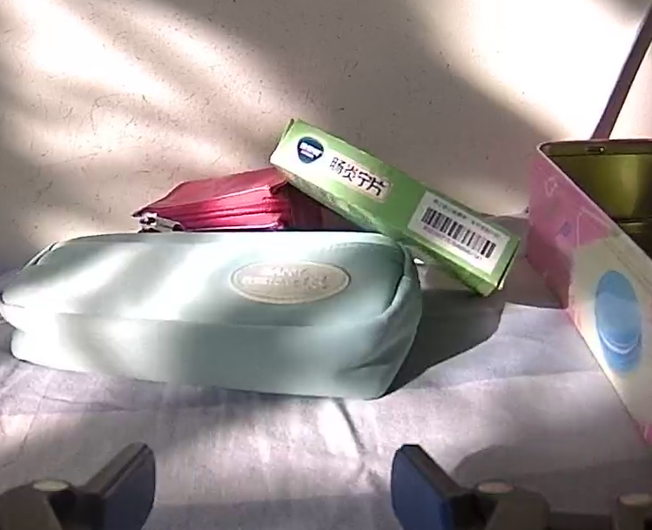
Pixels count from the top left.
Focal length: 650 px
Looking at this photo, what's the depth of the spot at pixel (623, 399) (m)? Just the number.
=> 0.27
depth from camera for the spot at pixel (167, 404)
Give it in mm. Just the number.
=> 287
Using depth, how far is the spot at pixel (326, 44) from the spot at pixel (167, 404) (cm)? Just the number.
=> 24
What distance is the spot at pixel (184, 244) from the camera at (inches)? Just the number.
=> 13
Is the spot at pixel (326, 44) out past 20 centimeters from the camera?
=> yes
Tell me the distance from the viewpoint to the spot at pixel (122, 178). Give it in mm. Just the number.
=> 423
